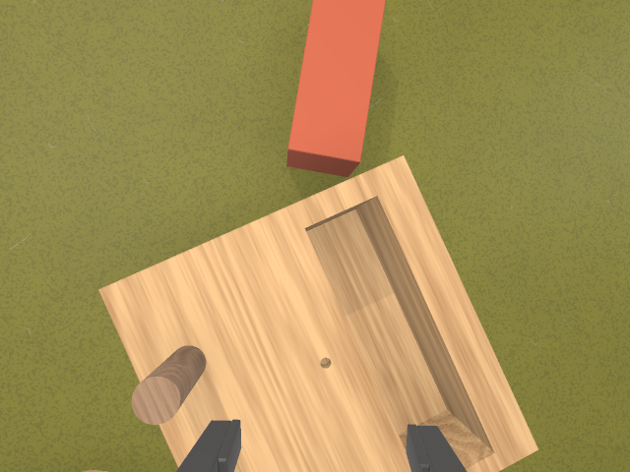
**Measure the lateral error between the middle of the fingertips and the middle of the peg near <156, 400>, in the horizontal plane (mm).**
52

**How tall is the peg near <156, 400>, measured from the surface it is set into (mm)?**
45

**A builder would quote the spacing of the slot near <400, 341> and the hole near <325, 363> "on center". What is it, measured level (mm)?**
36

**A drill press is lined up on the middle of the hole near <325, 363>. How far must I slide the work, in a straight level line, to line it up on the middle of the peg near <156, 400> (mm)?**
61

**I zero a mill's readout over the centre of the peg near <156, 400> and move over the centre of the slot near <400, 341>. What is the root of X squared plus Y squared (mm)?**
96

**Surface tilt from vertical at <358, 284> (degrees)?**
90

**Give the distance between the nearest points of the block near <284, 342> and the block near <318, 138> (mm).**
10

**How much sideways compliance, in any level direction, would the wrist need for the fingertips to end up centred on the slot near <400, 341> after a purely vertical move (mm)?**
45

